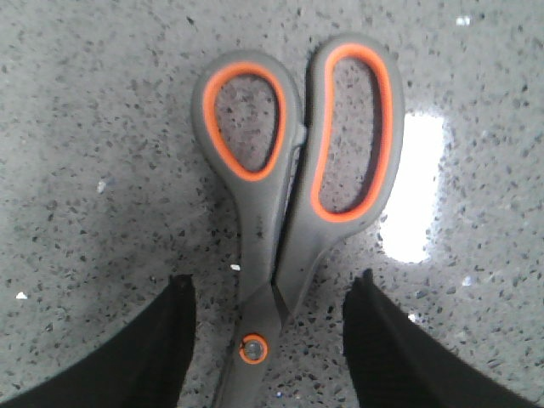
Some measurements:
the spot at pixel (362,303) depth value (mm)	99
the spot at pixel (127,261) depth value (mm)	170
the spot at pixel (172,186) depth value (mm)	168
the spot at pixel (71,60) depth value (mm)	171
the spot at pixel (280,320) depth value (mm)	158
